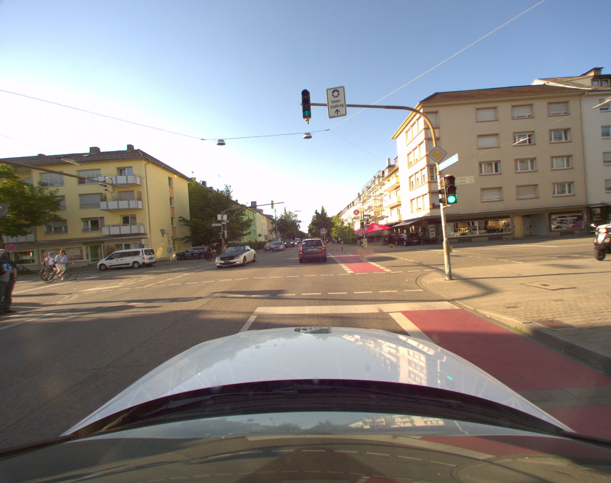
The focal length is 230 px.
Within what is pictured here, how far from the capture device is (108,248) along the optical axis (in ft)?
86.9

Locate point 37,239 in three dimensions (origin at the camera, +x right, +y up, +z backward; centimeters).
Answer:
(-3159, 1, -2648)

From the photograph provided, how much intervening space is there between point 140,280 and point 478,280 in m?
14.5

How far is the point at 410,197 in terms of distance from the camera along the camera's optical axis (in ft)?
92.8

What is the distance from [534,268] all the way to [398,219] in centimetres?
2715

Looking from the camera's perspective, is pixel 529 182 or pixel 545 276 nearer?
pixel 545 276

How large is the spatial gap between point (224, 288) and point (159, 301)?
5.75ft

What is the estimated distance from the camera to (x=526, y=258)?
33.1 feet

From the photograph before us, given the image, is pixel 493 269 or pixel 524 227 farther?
pixel 524 227

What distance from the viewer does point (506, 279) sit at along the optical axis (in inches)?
254

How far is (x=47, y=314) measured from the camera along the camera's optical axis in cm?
600

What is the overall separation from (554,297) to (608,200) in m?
32.8

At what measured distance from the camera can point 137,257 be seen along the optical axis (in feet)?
68.0

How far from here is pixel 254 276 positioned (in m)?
9.49

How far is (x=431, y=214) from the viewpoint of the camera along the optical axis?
23.7 metres

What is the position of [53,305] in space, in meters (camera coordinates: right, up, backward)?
(-8.29, -2.09, -7.41)

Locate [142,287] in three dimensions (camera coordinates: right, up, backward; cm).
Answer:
(-686, -193, -939)

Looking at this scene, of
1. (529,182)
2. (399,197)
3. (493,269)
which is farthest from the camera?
(399,197)

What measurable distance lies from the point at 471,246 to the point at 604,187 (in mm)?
19427

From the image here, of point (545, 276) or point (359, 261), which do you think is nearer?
point (545, 276)

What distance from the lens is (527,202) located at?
23.7 meters

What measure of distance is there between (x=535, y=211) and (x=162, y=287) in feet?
109

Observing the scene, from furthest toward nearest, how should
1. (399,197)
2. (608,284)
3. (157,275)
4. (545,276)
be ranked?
(399,197) → (157,275) → (545,276) → (608,284)
